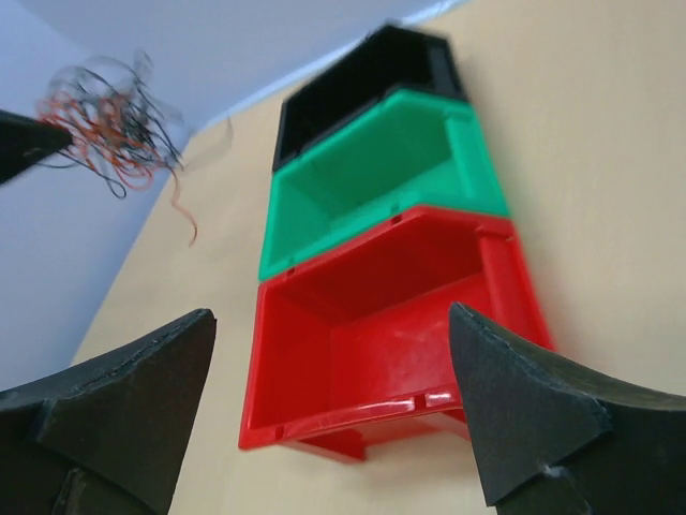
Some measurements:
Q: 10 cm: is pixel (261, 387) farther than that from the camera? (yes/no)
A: Yes
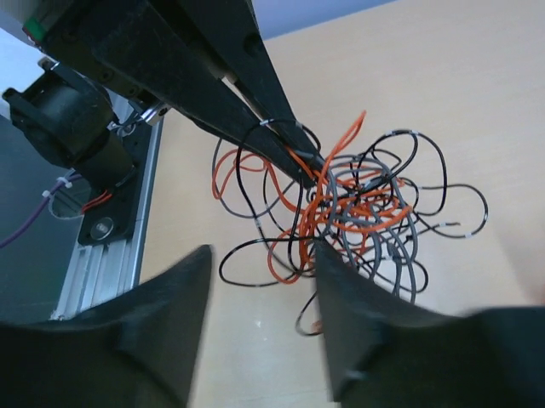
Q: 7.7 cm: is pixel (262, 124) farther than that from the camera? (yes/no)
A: Yes
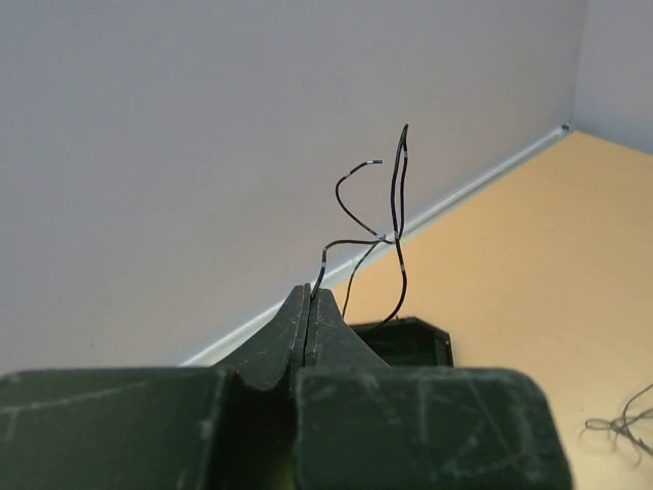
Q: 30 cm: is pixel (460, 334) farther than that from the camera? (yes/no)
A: Yes
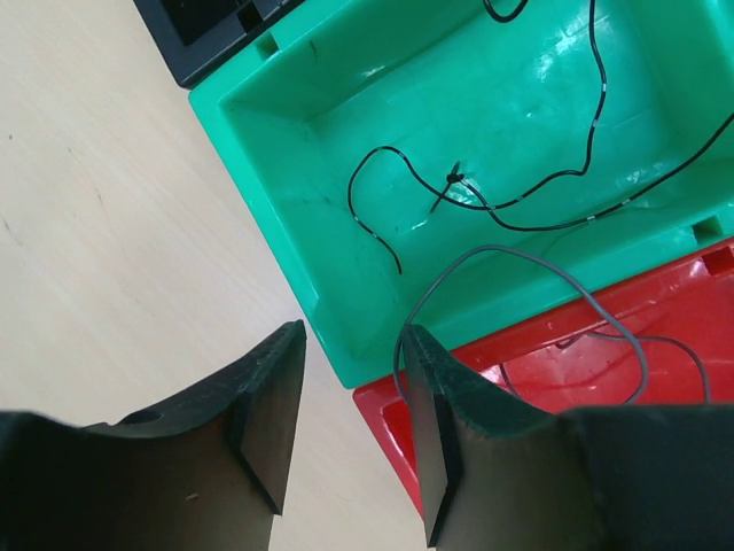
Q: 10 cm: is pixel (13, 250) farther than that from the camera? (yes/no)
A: Yes
